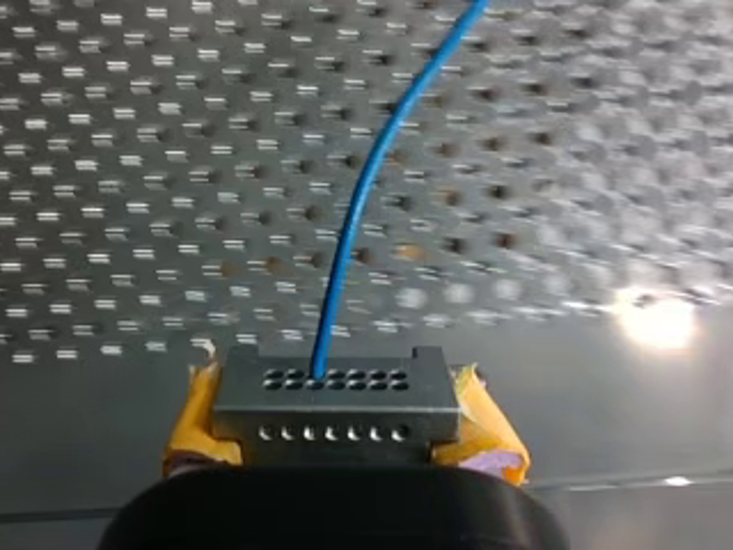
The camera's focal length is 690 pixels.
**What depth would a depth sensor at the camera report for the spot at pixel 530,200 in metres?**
It's roughly 0.287 m from the lens.

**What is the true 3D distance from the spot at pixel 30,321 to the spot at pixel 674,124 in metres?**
It comes to 0.280 m.

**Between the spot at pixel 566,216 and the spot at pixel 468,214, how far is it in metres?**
The distance is about 0.039 m.

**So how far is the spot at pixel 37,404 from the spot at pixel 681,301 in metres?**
About 0.272 m apart.

